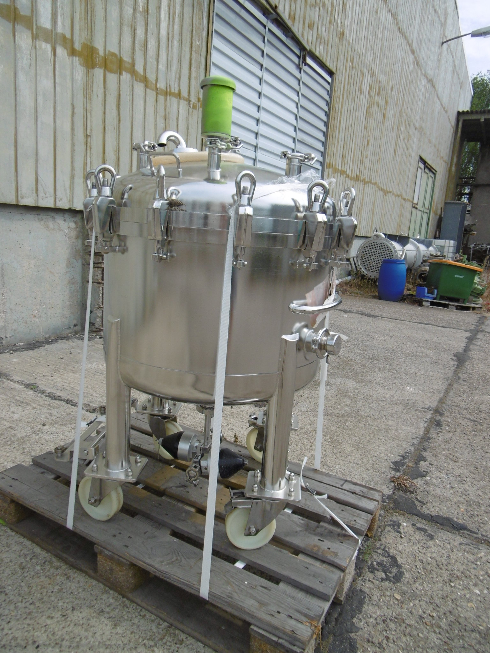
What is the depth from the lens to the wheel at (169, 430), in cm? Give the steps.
Edge pixels: (174, 421), (163, 458)
Actual size across the line of sight: about 15.7 cm
Apparent size = sqrt((174 - 163)^2 + (458 - 421)^2) = 39 px
Focal length: about 450 px
Distance = focal length * actual size / apparent size = 450 * 15.7 / 39 = 181.2 cm
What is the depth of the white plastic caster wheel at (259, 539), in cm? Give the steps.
Edge pixels: (225, 528), (275, 528)
Actual size across the line of sight: about 14.9 cm
Apparent size = 275 - 225 = 50 px
Distance = focal length * actual size / apparent size = 450 * 14.9 / 50 = 134.1 cm
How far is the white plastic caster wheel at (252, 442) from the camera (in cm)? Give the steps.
Edge pixels: (252, 427), (259, 462)
Actual size across the line of sight: about 14.6 cm
Apparent size = sqrt((259 - 252)^2 + (462 - 427)^2) = 36 px
Distance = focal length * actual size / apparent size = 450 * 14.6 / 36 = 182.5 cm
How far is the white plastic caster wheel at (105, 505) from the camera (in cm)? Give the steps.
Edge pixels: (78, 497), (123, 497)
Actual size across the line of sight: about 14.0 cm
Apparent size = 123 - 78 = 45 px
Distance = focal length * actual size / apparent size = 450 * 14.0 / 45 = 140.0 cm
